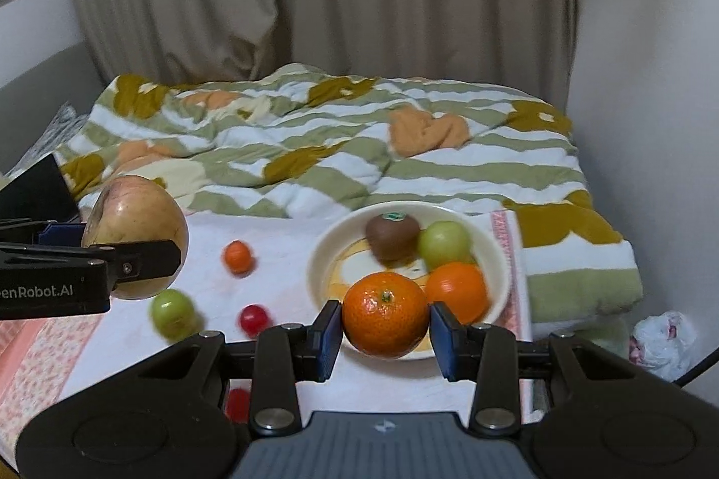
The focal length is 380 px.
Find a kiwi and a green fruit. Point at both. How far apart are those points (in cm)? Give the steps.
Kiwi: at (392, 236), depth ≈ 38.7 cm
Green fruit: at (447, 244), depth ≈ 36.2 cm
Offset across the image ≈ 5.3 cm
Depth offset = 38.7 − 36.2 = 2.5 cm
Total distance = √(offset across the image² + depth offset²) = √(5.3² + 2.5²) = 5.9 cm
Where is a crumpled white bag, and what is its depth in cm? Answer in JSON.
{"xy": [664, 339], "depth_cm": 55.6}
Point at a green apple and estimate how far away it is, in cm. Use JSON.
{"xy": [172, 314], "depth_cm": 31.2}
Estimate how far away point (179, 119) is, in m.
1.048
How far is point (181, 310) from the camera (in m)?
0.318
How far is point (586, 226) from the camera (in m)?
0.543
